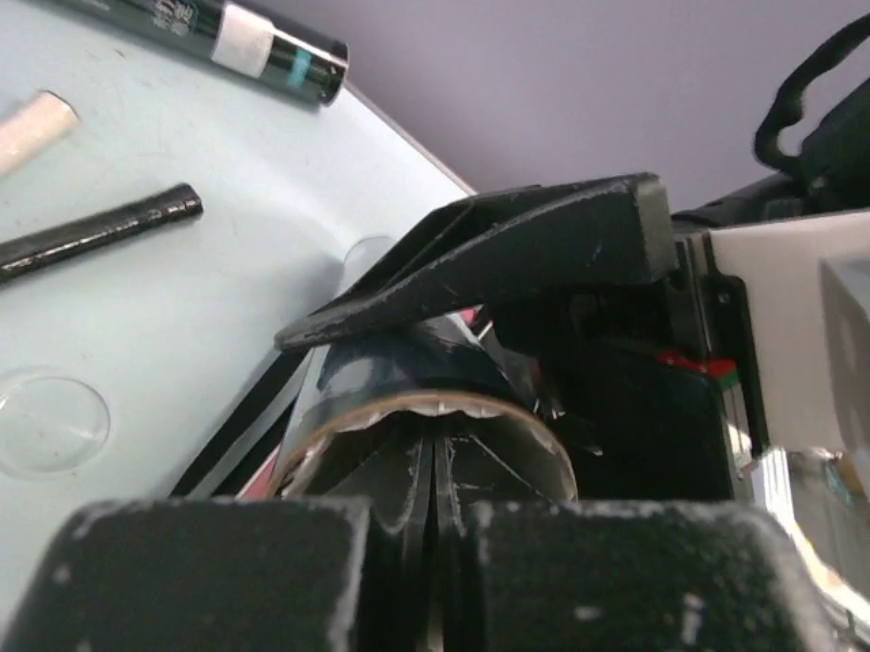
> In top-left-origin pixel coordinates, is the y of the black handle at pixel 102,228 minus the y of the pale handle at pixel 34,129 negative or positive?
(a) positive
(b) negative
(a)
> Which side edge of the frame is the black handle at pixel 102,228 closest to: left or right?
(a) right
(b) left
(b)
